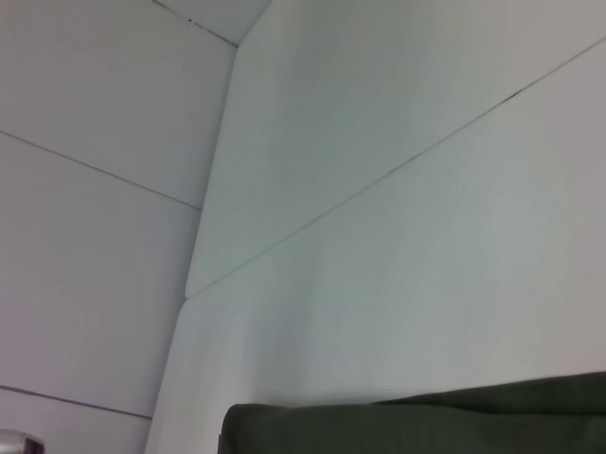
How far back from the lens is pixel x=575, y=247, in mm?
347 mm
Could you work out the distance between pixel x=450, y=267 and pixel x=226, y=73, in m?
0.940 m
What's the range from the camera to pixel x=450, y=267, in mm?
436 mm
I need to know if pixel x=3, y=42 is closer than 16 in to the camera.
no
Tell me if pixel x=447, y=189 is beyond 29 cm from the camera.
yes
